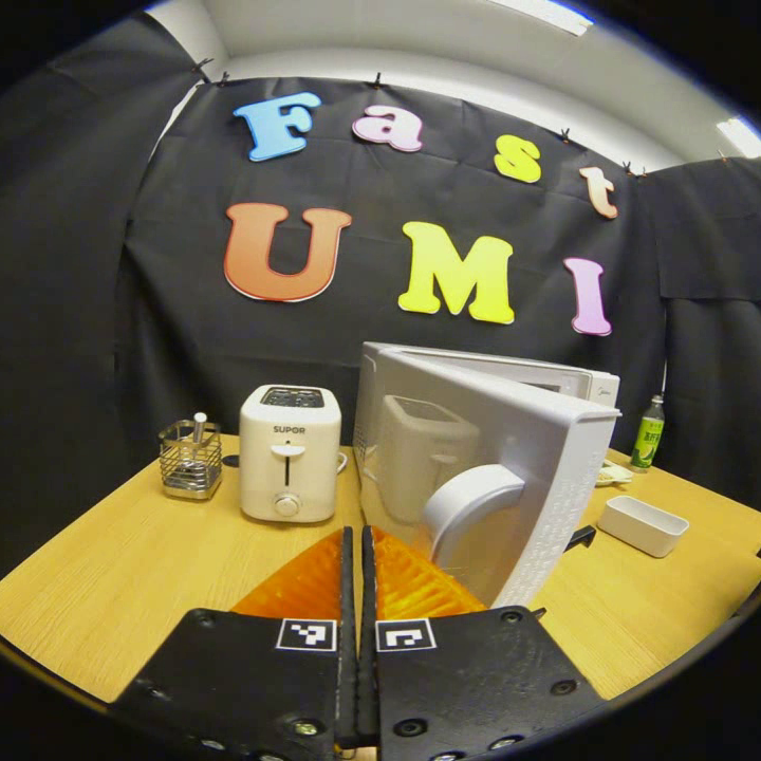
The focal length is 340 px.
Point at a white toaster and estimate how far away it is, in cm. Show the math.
Location: (290, 413)
Edges: (240, 450), (338, 456)
Apparent size = √((338 - 240)² + (456 - 450)²) = 98 px
Real size ≈ 11.1 cm
Depth = focal length × real size / apparent size = 340 × 11.1 / 98 = 38.5 cm
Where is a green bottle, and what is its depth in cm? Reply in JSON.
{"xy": [651, 424], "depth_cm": 55.7}
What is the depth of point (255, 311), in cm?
72.9
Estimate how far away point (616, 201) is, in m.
0.833
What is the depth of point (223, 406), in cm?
74.3
